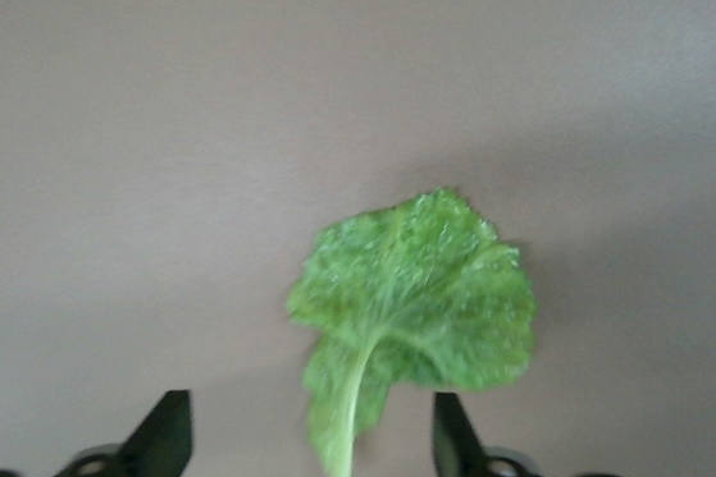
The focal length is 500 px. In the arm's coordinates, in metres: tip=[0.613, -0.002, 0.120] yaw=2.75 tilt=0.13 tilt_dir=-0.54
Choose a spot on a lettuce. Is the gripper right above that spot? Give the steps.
Lettuce: at (413, 292)
Where the gripper would land: (349, 338)
Offset right in the image ~ 0.035 m
Offset up in the image ~ 0.026 m
Image right, in the arm's axes = (cos(yaw), sin(yaw)) = (cos(2.75), sin(2.75)) = (-0.924, 0.382)
Image up, in the arm's axes = (-sin(yaw), cos(yaw)) = (-0.382, -0.924)
Move = offset right * image right + offset up * image up = 0.035 * (-0.924, 0.382) + 0.026 * (-0.382, -0.924) = (-0.042, -0.011) m
Goal = tip + move = (0.613, -0.002) + (-0.042, -0.011) = (0.571, -0.013) m
Length of the move = sqrt((-0.042)**2 + (-0.011)**2) = 0.043 m
Lined up (within 0.02 m)? 0.043 >= 0.02, so no
